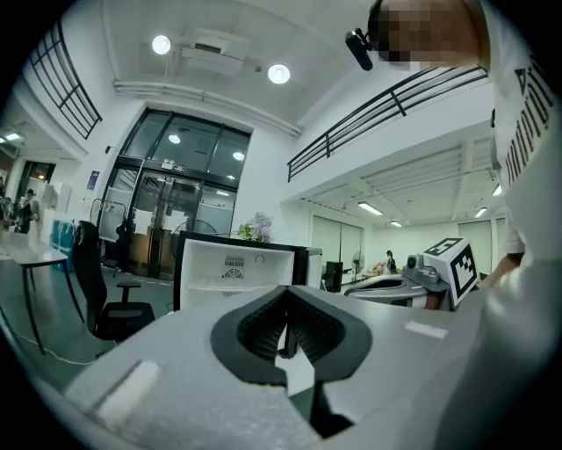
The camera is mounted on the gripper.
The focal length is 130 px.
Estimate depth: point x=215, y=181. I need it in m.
3.09

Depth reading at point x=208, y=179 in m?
3.01

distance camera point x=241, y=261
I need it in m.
0.59

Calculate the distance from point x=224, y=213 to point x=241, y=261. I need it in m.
2.92

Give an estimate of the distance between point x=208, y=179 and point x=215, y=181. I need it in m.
0.18

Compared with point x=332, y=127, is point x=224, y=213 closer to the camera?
nope

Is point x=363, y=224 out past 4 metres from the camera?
yep

